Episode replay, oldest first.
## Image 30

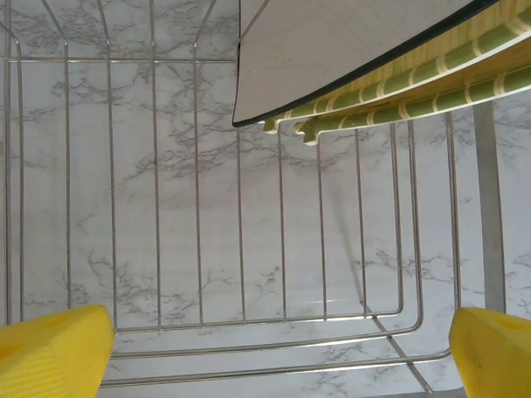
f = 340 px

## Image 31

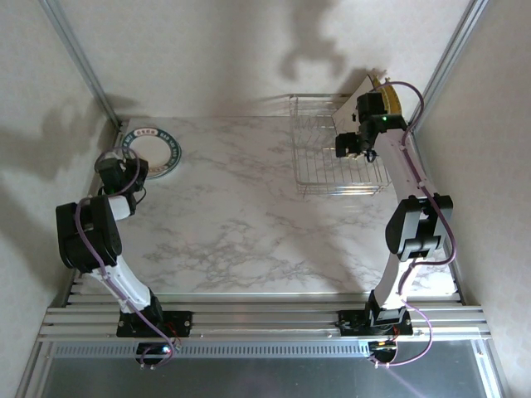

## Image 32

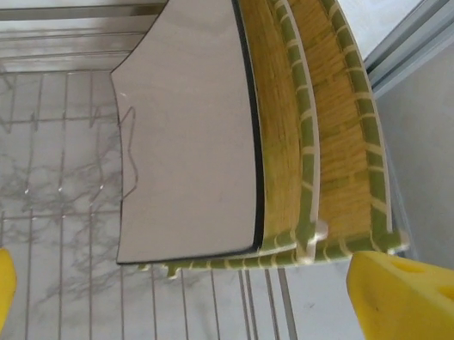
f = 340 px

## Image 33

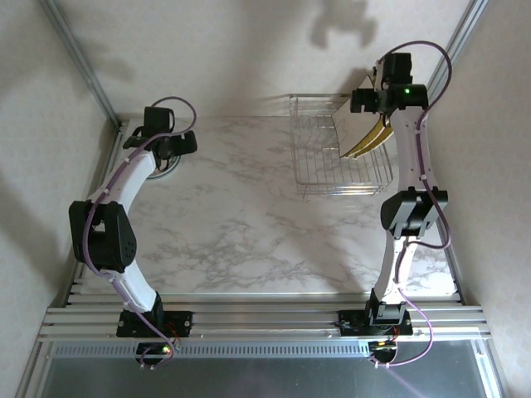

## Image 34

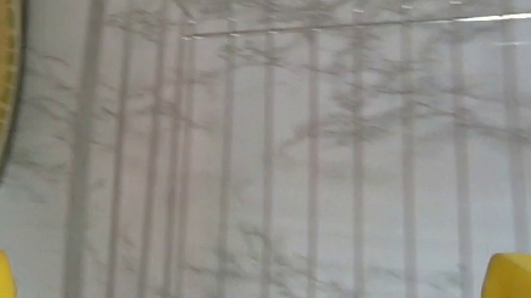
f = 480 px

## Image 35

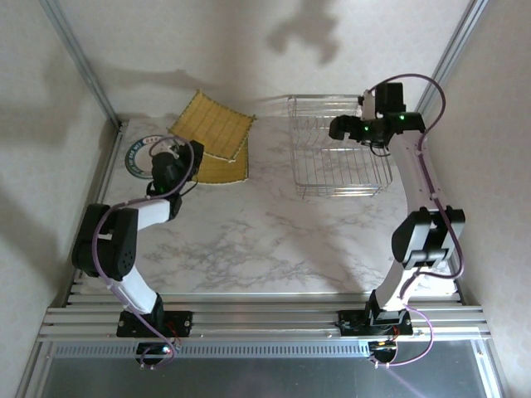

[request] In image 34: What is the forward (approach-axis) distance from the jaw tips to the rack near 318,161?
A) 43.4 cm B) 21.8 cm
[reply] B)
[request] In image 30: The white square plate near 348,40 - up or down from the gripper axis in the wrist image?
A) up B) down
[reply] A)
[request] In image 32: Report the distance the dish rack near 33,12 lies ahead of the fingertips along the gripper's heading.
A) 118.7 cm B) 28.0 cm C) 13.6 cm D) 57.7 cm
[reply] B)
